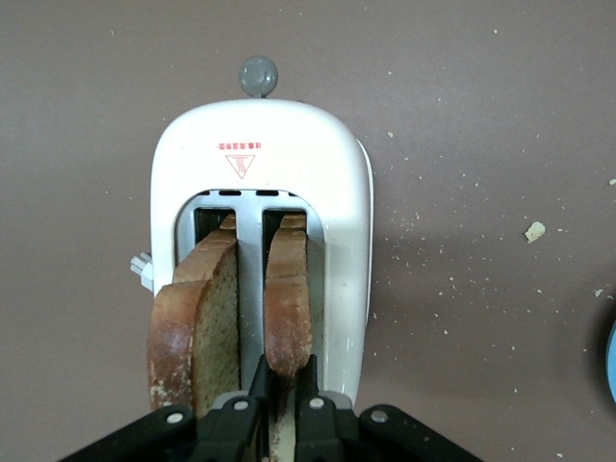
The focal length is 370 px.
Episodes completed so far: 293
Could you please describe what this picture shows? A black gripper is holding a slice of bread at a white two-slot toaster that has bread in its slots, on a brownish-grey surface scattered with crumbs.
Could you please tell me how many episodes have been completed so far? 293 episodes.
How far away from the viewer does the point at (446, 353) sit? Use centimetres. Digits only. 36.8
The white toaster at (259, 192): less than 50cm from camera? yes
Which one is less deep in the scene, the point at (469, 248) or the point at (310, 259)? point at (310, 259)
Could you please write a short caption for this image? A robotic gripper handles bread at a white toaster.
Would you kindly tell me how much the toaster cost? I'm afraid the photo can't tell me its price.
How far away does the small red triangle warning sign at (241, 165) sit from the point where this was shot? Use centimetres. Digits only. 20.3
